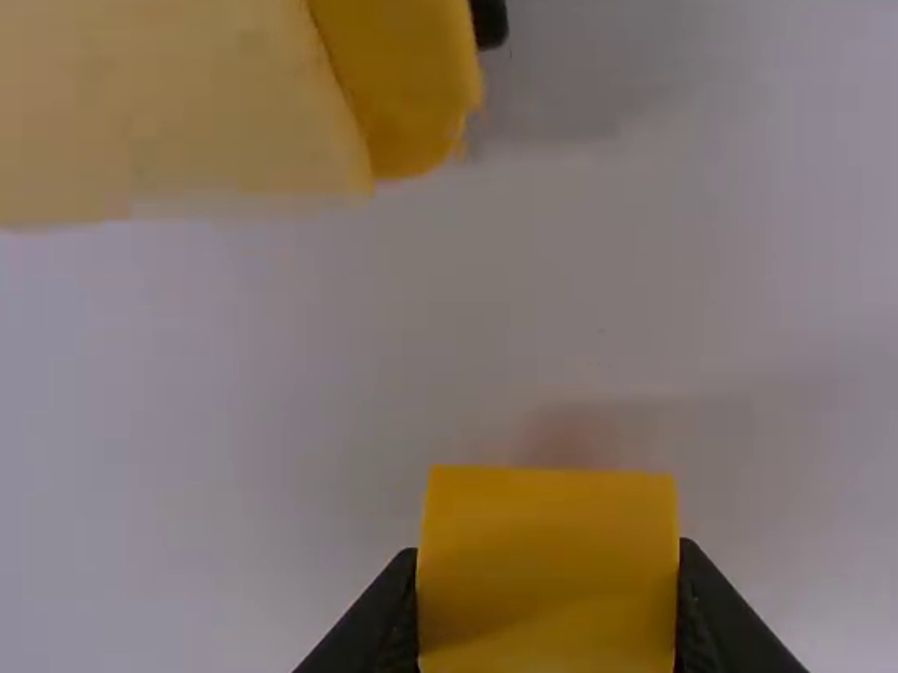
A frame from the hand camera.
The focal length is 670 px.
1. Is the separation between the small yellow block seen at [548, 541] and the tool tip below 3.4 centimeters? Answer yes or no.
yes
